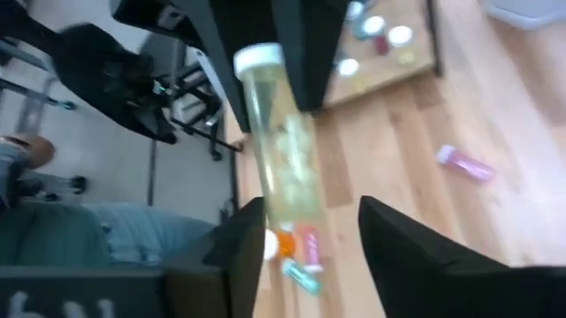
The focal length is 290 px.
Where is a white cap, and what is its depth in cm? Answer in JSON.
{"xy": [400, 36], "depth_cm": 37.5}
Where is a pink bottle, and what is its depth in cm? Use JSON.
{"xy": [451, 157], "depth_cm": 39.2}
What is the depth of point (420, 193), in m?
0.410
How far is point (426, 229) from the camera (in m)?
0.074
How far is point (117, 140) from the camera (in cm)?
260.3
